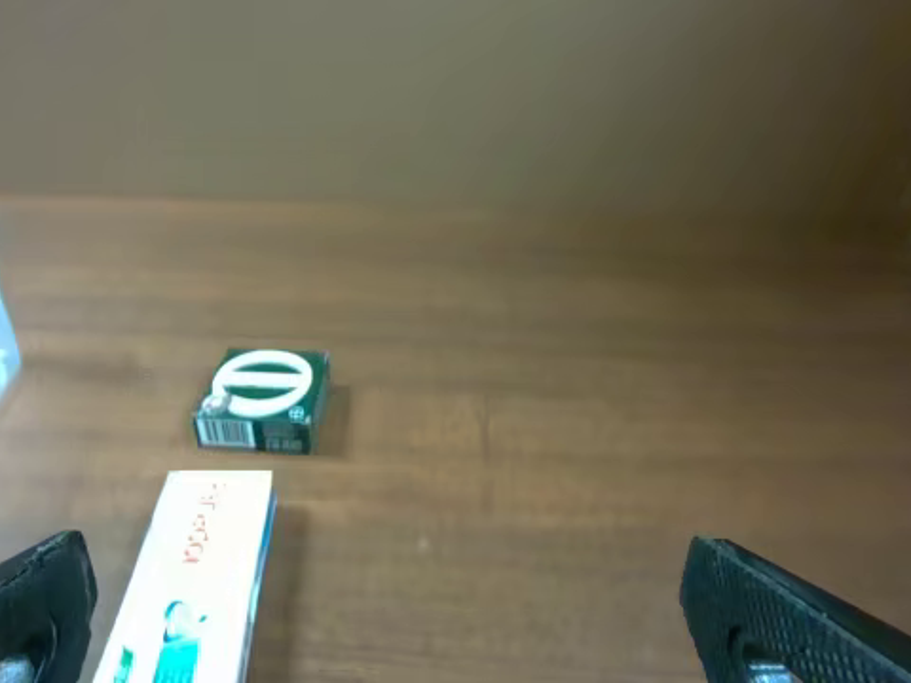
In a 1x2 grid whose cells are indexed by decreasing x, which cell contains the small green box at (260, 414), column 0 or column 1? column 1
Laying a cloth over one half of the frame, left or right, which half leaves the white Panadol box at (185, 623) covered? left
